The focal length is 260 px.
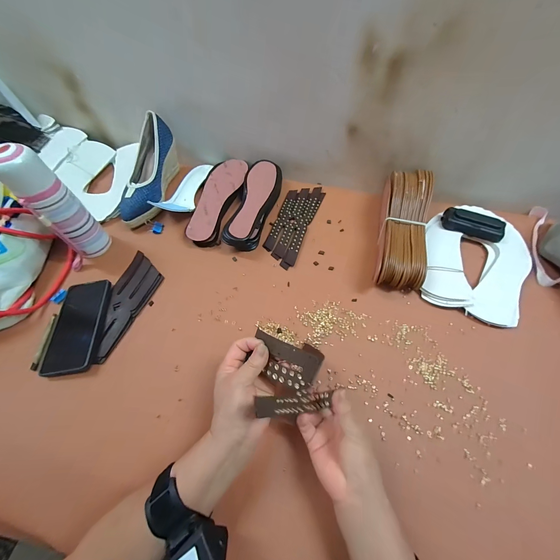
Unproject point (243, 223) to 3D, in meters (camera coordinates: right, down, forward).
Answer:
(-0.070, -0.108, 0.492)

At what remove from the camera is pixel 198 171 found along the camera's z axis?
2.015ft

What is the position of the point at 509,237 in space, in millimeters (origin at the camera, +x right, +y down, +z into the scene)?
(435, -80, 491)

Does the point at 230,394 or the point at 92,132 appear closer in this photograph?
the point at 230,394

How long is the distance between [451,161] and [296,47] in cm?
37.9

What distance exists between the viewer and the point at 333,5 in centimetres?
46.9

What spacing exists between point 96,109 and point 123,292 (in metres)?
0.490

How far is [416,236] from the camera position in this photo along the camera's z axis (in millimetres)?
460

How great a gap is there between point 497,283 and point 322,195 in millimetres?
373

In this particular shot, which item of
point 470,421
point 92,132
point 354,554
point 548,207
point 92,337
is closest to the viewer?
point 354,554

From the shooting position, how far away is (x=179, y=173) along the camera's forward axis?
62.9cm

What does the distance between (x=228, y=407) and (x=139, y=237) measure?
42.8 cm

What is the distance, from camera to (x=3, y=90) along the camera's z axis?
57.9 cm

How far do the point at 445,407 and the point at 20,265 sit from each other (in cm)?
71.9

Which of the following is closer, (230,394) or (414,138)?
(230,394)

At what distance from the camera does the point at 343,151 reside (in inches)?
20.87

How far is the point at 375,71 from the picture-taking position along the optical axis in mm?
418

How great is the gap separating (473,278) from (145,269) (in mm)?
610

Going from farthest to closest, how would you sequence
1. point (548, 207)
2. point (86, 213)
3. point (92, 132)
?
point (92, 132) > point (548, 207) > point (86, 213)

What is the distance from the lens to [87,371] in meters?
0.400

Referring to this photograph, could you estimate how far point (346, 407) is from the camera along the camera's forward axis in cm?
28.8

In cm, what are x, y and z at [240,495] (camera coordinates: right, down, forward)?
(-5.1, 27.5, 33.0)

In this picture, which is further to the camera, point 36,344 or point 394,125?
point 394,125
